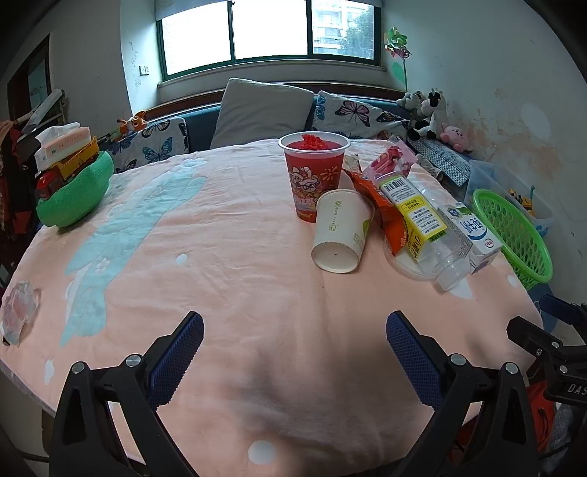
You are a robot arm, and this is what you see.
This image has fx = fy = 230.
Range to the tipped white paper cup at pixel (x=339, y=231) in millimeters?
227 millimetres from the camera.

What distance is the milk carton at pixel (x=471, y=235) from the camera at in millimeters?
Looks like 237 millimetres.

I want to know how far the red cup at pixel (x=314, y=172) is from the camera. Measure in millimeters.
I'd estimate 256 millimetres.

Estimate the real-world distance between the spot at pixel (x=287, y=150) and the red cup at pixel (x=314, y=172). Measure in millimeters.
Somewhere around 41 millimetres.

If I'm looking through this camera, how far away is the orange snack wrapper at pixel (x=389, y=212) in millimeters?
Maybe 238 millimetres.

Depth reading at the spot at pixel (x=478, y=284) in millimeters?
It's roughly 226 millimetres from the lens.

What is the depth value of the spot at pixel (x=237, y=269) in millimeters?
Maybe 263 millimetres.

